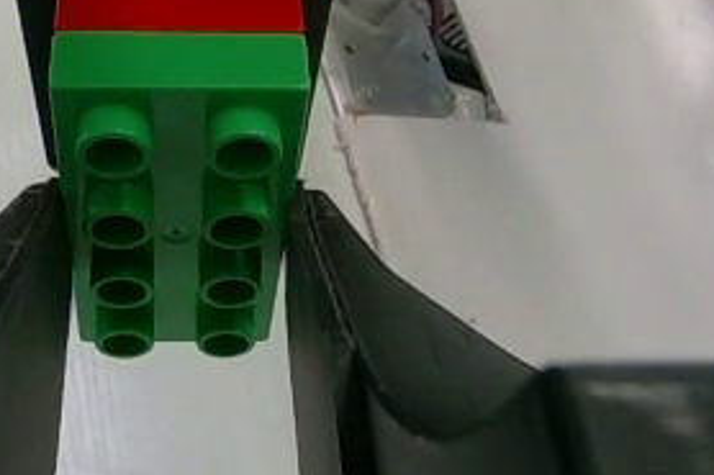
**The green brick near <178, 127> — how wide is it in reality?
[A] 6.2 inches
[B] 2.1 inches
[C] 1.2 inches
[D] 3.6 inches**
[C]

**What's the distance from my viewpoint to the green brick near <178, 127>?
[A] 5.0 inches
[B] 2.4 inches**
[A]

